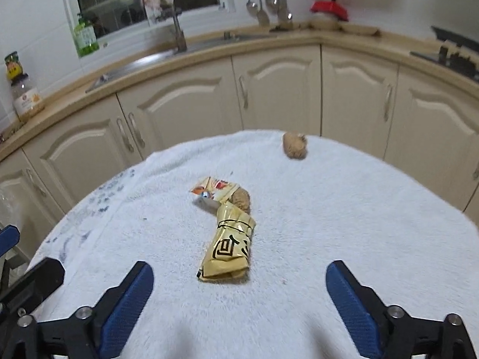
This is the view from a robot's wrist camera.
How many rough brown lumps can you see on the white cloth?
Two
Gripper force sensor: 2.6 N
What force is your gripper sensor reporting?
My gripper force sensor is reporting 2.6 N.
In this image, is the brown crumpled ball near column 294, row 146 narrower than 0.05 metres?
yes
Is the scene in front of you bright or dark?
Fairly bright
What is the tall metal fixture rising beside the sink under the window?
Faucet
